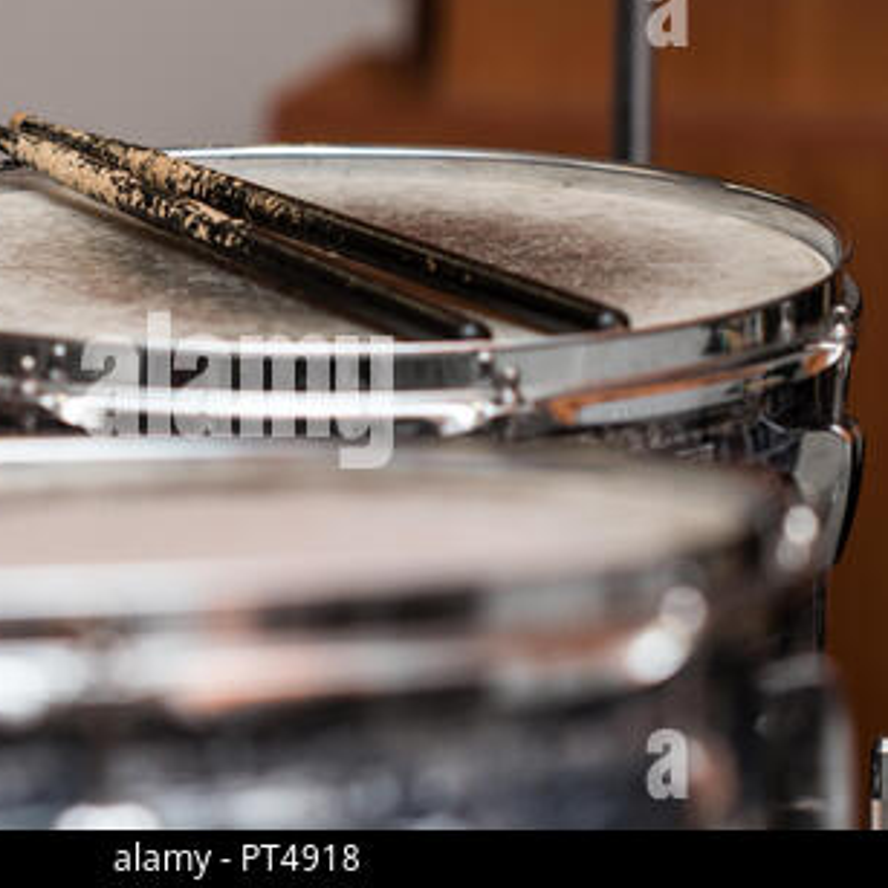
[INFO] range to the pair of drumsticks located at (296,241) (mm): 1111
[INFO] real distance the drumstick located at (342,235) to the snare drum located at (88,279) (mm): 89
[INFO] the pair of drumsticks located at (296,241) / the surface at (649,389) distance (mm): 177
